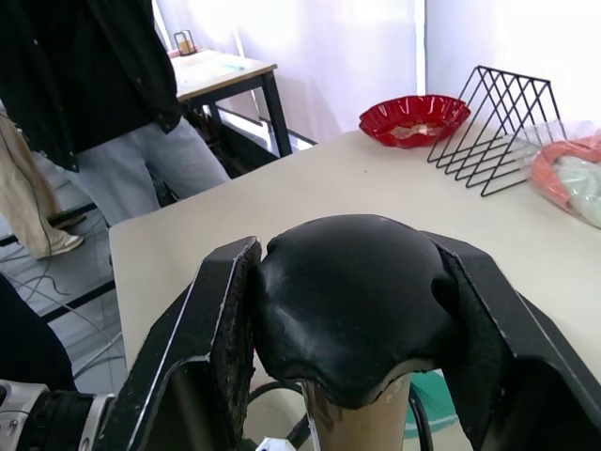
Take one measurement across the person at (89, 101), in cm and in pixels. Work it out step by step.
Physical size ≈ 39.9 cm
Opposite edges: (22, 131), (172, 65)
Apparent size = √((172 - 22)² + (131 - 65)²) = 164 px
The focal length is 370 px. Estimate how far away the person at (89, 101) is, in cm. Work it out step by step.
Depth = focal length · physical size / apparent size = 370 · 39.9 / 164 = 90.0 cm
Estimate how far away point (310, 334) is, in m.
0.063
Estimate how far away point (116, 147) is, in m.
0.966
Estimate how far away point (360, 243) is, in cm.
7.3
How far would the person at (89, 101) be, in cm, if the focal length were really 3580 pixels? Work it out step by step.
Depth = focal length · physical size / apparent size = 3580 · 39.9 / 164 = 871.0 cm
